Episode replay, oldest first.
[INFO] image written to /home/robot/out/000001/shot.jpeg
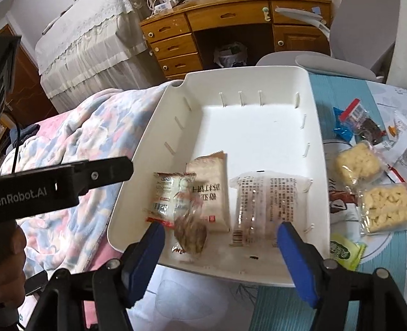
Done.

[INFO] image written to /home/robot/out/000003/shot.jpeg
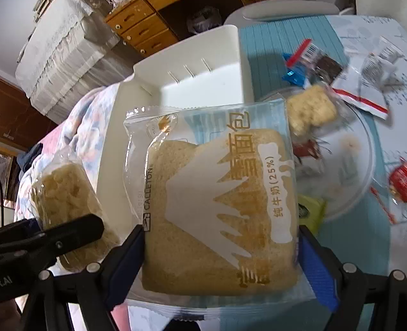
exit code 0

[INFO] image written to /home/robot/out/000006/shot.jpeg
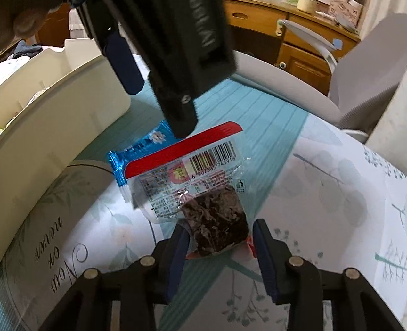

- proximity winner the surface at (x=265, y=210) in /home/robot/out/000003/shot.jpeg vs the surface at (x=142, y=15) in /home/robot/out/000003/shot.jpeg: the surface at (x=265, y=210) in /home/robot/out/000003/shot.jpeg
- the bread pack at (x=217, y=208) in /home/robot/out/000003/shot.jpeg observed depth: 10.3 cm
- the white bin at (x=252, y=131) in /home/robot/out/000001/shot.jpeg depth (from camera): 33.4 cm
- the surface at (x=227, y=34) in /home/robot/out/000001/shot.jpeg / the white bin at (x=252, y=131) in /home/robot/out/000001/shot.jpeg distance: 144.2 cm
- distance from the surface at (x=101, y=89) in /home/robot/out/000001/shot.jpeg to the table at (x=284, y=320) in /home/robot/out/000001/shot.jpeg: 181.7 cm
